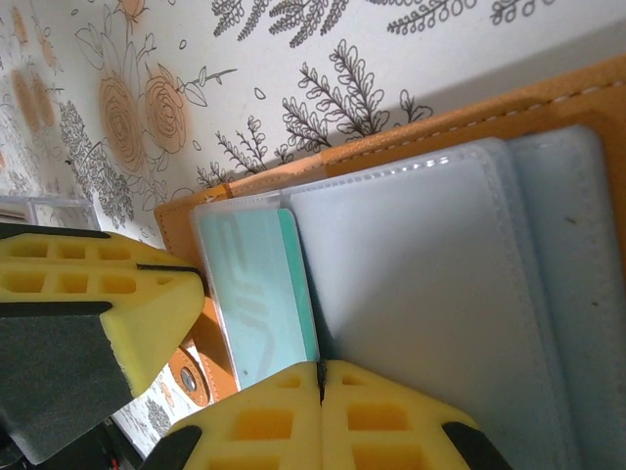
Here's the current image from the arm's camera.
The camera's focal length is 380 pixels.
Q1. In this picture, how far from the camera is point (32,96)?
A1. 235 millimeters

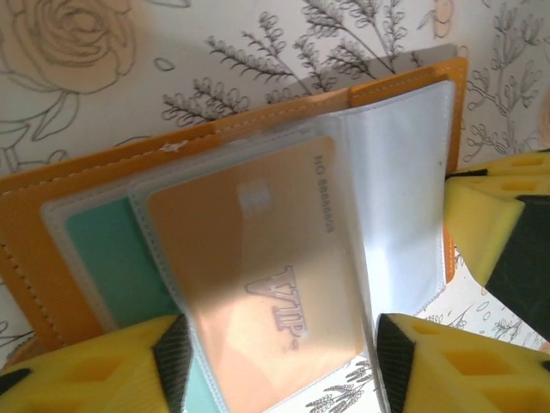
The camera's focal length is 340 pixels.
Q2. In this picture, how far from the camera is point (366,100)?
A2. 108 millimeters

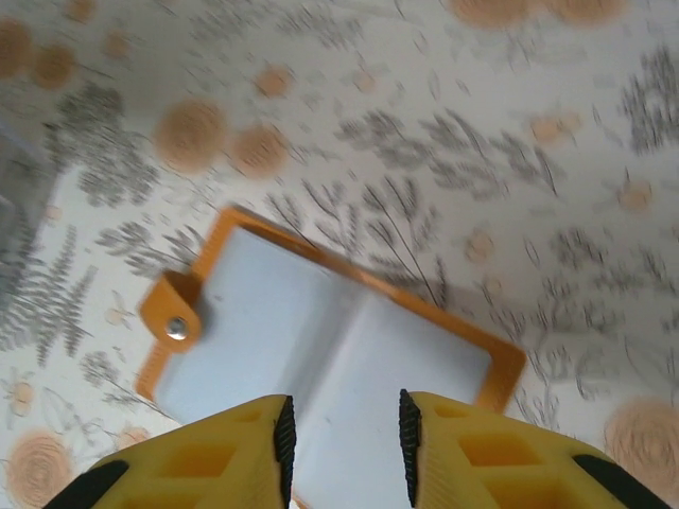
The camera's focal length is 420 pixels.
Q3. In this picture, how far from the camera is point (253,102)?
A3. 218 millimeters

